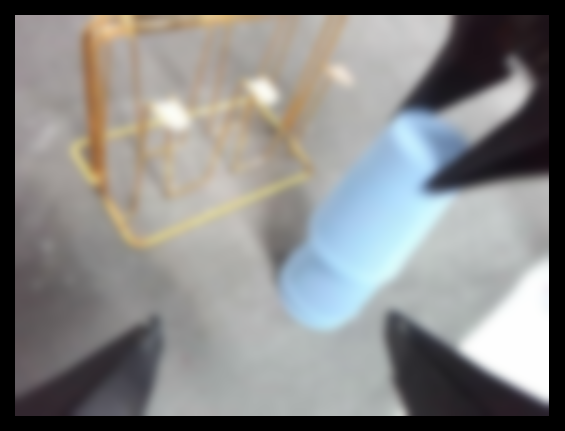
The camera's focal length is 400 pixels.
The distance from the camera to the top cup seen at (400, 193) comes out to 25.4 cm.
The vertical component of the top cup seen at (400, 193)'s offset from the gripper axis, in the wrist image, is 0.3 cm up.
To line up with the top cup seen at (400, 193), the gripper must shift right.
